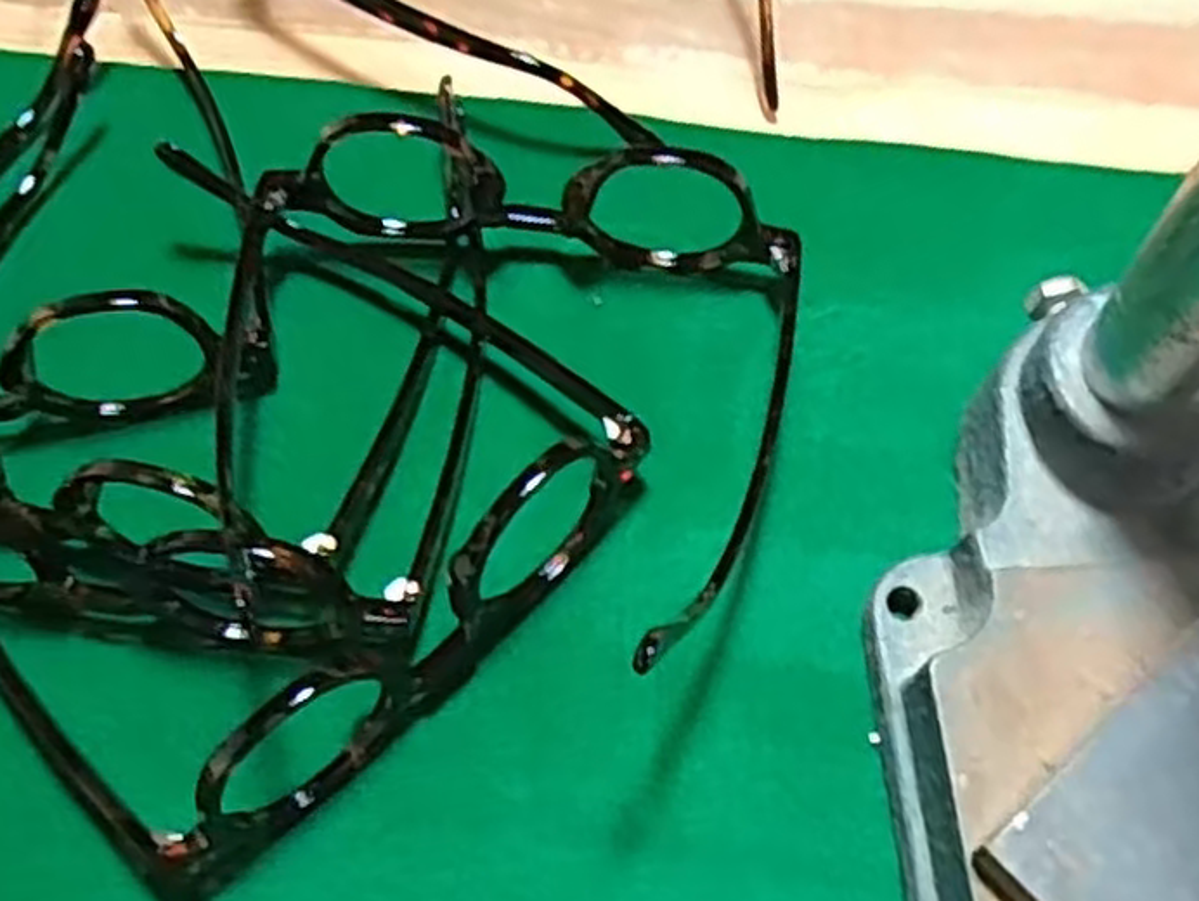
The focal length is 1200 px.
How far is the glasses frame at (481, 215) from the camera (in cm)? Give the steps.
Endpoints: (216, 392), (788, 392)
Physical span ~ 13.7 cm
Apparent span = 788 - 216 = 572 px
Distance = focal length * physical span / apparent span = 1200 * 13.7 / 572 = 28.7 cm
